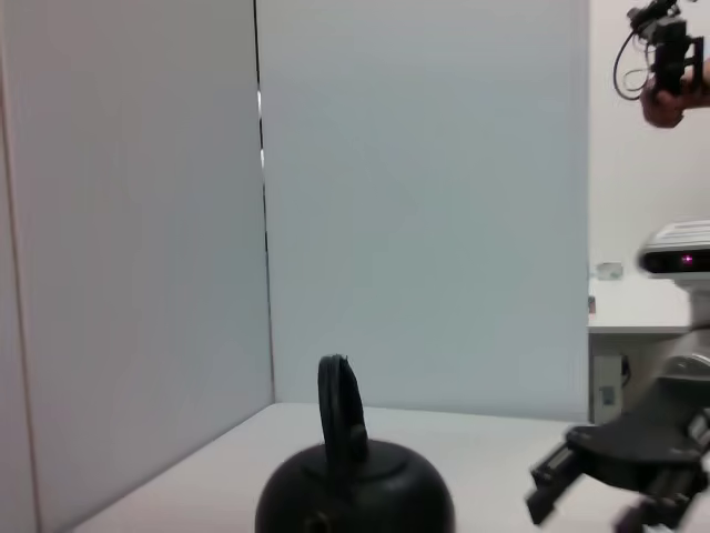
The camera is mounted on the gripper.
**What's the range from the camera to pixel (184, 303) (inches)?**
27.9 inches

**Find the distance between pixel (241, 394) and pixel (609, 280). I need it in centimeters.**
177.5 centimeters

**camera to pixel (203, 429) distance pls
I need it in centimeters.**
74.9 centimeters

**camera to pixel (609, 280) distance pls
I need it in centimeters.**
228.1 centimeters

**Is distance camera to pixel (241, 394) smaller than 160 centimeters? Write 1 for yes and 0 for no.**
1

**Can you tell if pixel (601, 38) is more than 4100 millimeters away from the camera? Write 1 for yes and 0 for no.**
0

